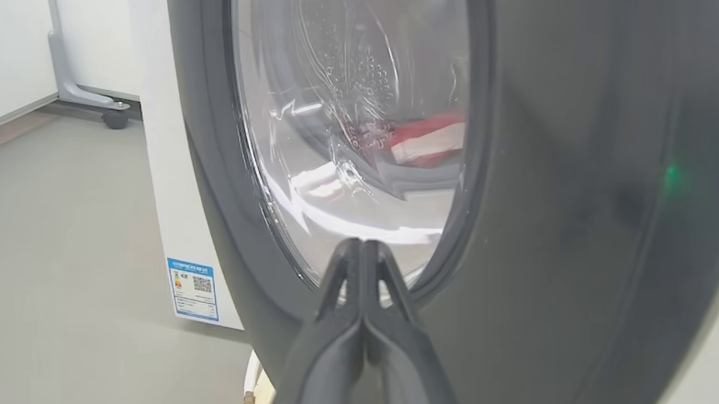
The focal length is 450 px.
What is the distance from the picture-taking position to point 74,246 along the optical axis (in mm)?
656

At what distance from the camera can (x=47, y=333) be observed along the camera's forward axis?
54.2 centimetres

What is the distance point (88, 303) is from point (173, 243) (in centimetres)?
19.2

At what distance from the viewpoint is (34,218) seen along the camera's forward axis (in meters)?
0.69

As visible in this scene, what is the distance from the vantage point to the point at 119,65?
2.978 ft

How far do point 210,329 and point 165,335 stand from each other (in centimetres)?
5.4

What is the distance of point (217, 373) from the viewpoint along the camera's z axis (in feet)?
1.77

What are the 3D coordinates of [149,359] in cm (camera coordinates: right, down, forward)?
(-24.7, 18.5, 53.8)

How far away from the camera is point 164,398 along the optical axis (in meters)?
0.50

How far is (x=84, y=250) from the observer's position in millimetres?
653

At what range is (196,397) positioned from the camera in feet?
1.68

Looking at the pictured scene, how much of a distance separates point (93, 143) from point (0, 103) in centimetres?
19.3

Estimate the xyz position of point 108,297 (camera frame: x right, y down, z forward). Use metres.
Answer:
(-0.330, 0.127, 0.596)

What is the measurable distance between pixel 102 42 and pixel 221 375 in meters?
0.73

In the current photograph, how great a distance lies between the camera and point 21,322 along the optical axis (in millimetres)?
546

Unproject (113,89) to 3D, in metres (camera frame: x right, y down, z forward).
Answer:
(-0.523, -0.239, 0.933)
